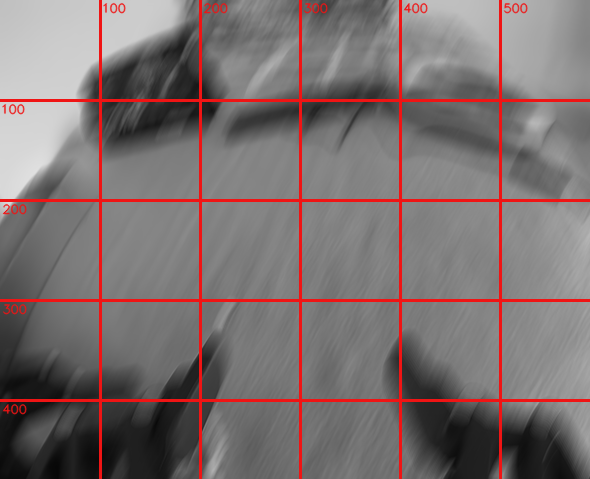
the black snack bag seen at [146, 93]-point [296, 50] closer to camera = the black snack bag seen at [146, 93]
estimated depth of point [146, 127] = 16in
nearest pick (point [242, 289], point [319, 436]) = point [319, 436]
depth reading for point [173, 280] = 9in
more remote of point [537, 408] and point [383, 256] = point [383, 256]
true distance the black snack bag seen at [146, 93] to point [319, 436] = 19in
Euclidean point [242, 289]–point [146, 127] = 14in
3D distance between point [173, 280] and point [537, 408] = 11in
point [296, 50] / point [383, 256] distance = 28in
